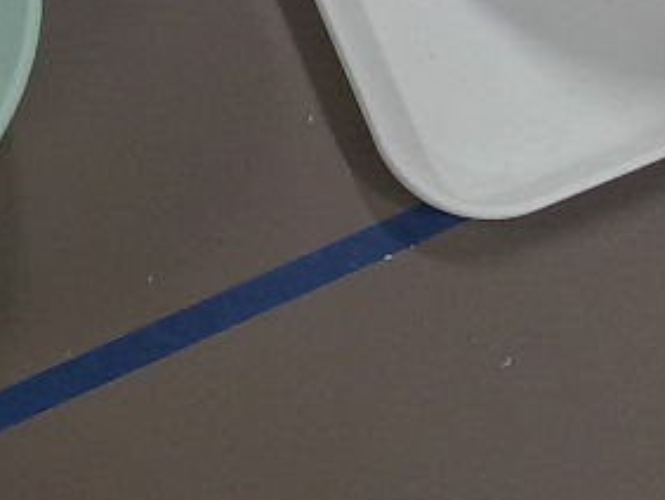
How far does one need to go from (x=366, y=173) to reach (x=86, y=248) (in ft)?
0.27

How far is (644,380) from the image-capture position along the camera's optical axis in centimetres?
32.3

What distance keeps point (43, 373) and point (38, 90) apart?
0.08 m

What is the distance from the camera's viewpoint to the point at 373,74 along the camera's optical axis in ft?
1.02

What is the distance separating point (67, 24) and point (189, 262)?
7.6 centimetres

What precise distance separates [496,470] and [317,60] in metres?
0.13

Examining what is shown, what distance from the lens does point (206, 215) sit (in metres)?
0.30

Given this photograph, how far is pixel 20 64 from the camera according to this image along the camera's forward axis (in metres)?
0.25

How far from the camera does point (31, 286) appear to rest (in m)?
0.29

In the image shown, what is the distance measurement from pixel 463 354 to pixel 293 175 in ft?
0.23

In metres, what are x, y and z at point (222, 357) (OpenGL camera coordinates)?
(-0.030, -0.030, -0.300)

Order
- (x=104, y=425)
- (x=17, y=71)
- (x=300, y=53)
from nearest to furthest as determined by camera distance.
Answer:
(x=17, y=71)
(x=104, y=425)
(x=300, y=53)

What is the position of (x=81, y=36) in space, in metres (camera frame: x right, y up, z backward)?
(-0.071, 0.060, -0.305)

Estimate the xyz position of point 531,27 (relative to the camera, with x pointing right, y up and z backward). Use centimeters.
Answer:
(5.9, 6.6, -33.0)

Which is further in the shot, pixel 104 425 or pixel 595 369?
pixel 595 369

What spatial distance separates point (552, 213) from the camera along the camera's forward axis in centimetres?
32.5

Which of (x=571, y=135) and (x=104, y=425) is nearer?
(x=104, y=425)

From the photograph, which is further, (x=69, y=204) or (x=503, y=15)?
(x=503, y=15)

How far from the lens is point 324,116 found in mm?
316

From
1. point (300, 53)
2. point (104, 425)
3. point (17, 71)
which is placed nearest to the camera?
point (17, 71)

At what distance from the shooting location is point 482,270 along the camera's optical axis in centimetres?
31.8

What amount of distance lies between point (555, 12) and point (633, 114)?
0.04m

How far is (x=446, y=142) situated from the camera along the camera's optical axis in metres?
0.32
